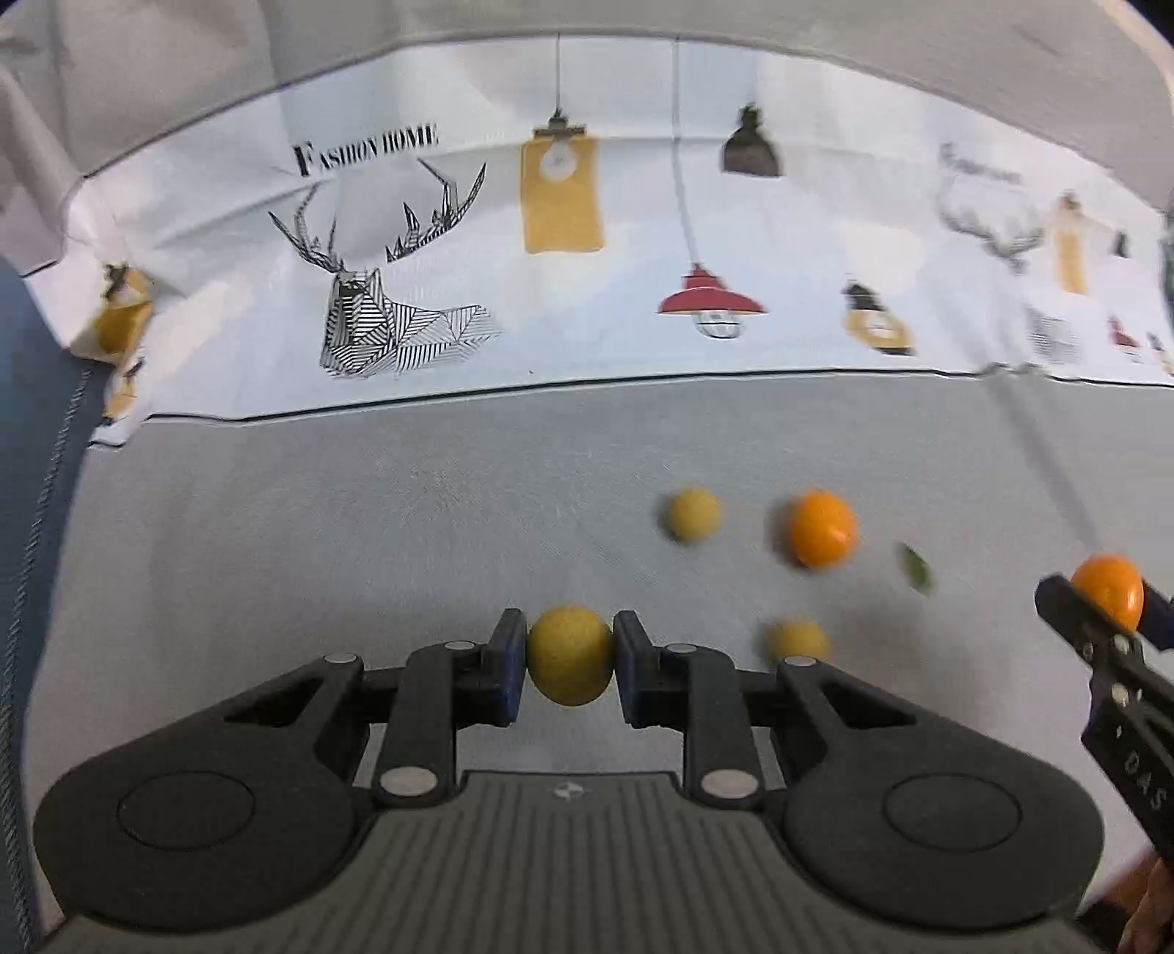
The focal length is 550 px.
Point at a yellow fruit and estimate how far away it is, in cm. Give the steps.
Position in the image: (569, 655)
Edges: (571, 604), (571, 707)
Apparent size = 707 − 604 = 103 px
Physical size ≈ 2.6 cm
Distance from the camera = focal length × physical size / apparent size = 550 × 2.6 / 103 = 13.9 cm
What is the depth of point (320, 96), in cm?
29.3
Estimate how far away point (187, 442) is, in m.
0.297
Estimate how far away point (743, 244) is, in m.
0.395
